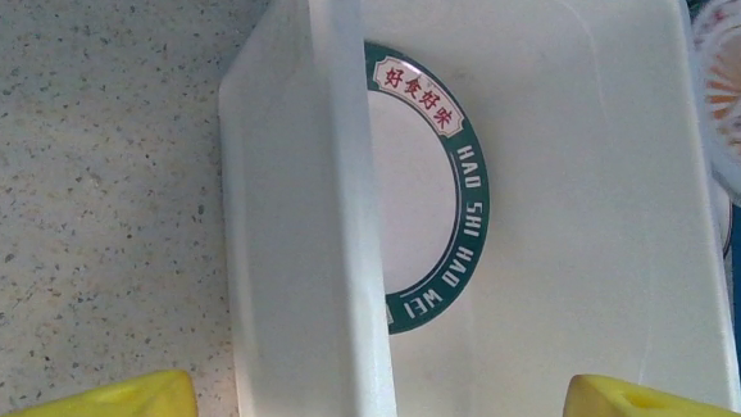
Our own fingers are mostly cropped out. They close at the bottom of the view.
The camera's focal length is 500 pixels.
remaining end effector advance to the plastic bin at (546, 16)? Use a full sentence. The along-axis distance from the fingertips to the plastic bin at (546, 16) works out to 0.256 m.
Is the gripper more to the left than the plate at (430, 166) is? yes
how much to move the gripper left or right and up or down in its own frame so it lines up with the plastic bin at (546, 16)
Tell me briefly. The gripper should go 0.099 m right and 0.045 m up.
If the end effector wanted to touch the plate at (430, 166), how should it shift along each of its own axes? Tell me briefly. Move 0.034 m right, 0.053 m down and 0.259 m forward.
